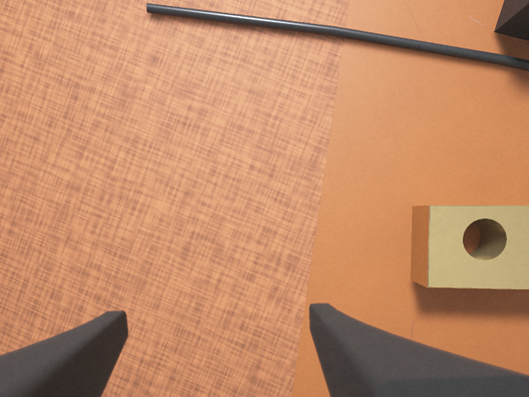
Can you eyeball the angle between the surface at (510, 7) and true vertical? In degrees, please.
0
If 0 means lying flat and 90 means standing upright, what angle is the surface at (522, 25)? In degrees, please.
90
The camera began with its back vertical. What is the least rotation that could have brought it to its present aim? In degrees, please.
87
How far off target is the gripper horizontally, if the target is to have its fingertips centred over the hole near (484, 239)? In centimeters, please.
13.7
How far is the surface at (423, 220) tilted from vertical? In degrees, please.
0
